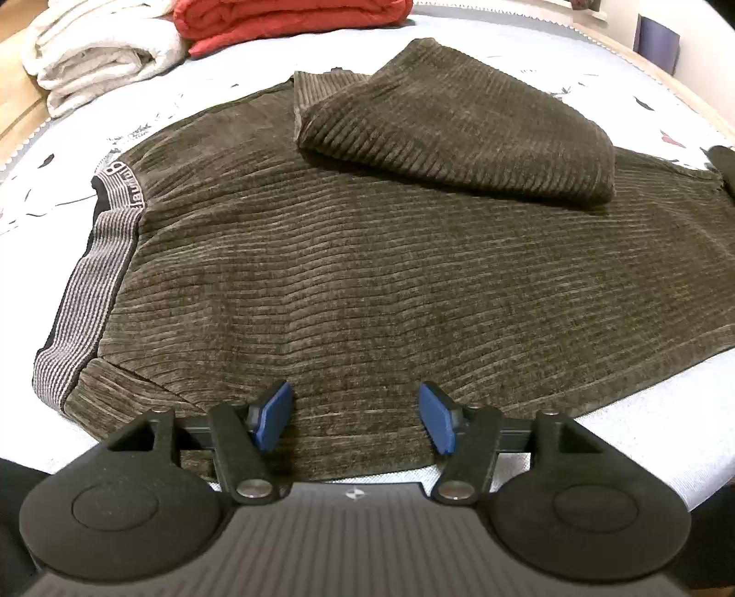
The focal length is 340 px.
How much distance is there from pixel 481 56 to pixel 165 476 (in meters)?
0.667

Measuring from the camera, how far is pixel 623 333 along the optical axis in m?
0.156

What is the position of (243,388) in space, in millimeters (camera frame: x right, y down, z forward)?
(-55, 39, 156)

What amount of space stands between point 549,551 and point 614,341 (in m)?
0.165

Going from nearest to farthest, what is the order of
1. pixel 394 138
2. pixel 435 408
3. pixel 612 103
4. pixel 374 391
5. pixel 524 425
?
pixel 524 425, pixel 435 408, pixel 374 391, pixel 394 138, pixel 612 103

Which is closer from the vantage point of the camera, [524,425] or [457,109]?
[524,425]

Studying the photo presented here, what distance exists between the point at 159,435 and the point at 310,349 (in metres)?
0.094

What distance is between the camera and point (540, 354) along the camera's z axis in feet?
0.511

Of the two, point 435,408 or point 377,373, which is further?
point 377,373

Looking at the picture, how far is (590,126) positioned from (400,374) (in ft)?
0.887

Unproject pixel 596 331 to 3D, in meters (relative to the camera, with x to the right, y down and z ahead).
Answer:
(0.135, 0.014, 0.159)

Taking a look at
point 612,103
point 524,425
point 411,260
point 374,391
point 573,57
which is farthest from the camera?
point 573,57

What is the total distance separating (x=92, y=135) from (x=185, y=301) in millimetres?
466

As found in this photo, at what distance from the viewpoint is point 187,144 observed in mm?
297

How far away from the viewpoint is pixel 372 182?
22.2 centimetres

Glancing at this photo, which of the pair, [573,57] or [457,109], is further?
[573,57]

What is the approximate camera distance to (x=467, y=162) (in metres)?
0.216

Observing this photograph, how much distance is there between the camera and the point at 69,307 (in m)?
0.187

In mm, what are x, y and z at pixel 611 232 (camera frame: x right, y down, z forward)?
(187, -56, 198)

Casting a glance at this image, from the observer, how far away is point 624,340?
15.5cm

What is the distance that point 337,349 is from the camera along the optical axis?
16.4 cm

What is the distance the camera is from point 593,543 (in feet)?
0.122

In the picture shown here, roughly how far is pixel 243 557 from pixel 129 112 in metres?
0.611
